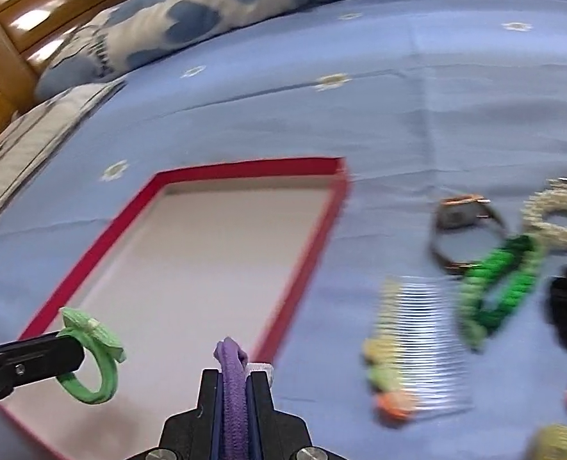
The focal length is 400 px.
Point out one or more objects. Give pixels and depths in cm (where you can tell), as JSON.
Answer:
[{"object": "purple tie", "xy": [234, 378]}, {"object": "bed", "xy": [413, 110], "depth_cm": 38.2}]

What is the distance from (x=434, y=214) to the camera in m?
0.28

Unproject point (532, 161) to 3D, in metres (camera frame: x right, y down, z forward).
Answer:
(0.211, -0.063, 0.282)

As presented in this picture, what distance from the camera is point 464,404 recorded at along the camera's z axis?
0.557 ft

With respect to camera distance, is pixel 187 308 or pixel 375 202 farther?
pixel 375 202

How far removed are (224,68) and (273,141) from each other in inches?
12.75

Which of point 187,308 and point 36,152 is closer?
point 187,308

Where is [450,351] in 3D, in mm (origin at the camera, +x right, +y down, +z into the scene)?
(93, 63, 195)

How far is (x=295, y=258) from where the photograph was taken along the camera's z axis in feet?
0.94

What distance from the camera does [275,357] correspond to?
225 mm

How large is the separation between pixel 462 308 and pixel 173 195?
0.31 metres

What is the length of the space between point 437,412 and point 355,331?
7.0 centimetres

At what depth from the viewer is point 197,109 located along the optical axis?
0.57m

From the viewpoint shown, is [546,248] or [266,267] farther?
[266,267]

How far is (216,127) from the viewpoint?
1.632 feet

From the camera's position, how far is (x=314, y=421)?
7.39 inches

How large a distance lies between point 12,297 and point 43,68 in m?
1.05

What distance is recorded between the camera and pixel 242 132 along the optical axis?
46.5 cm
